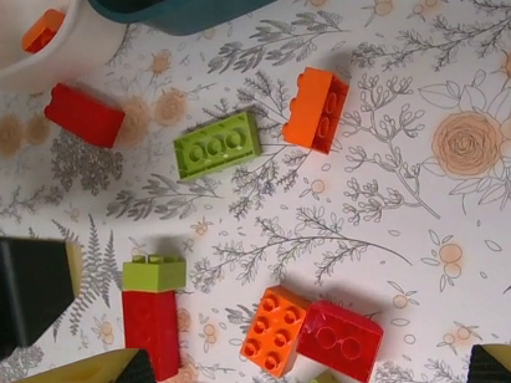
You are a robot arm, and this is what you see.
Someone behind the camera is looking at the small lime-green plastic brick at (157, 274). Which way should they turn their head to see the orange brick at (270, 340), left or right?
right
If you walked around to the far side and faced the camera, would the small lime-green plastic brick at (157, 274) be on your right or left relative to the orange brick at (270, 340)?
right
